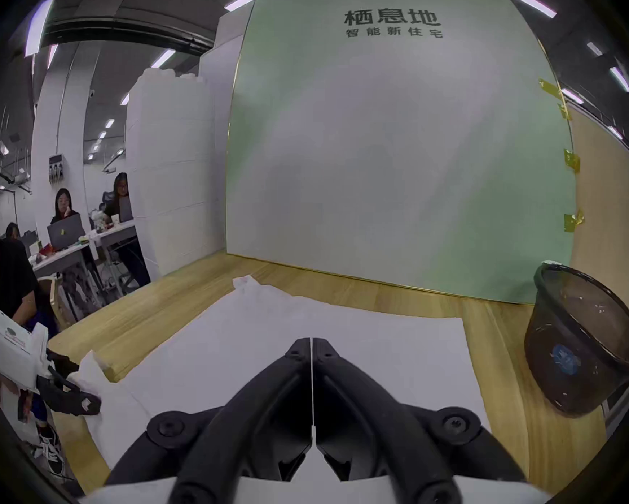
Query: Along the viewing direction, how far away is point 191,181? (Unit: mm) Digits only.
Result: 588
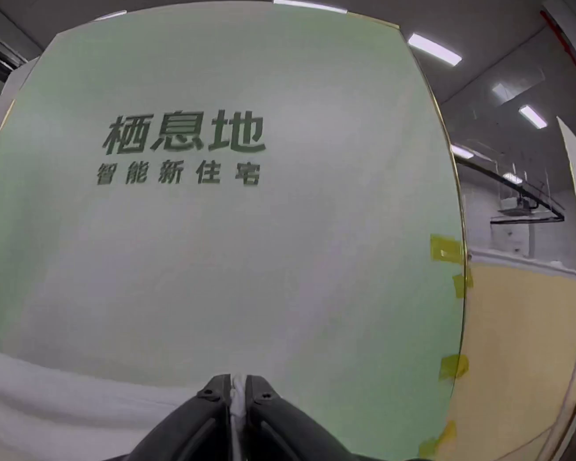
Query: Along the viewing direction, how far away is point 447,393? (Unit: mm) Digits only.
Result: 375
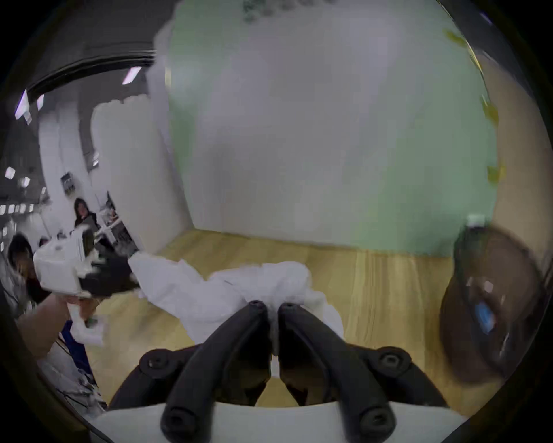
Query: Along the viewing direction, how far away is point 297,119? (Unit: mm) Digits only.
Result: 357
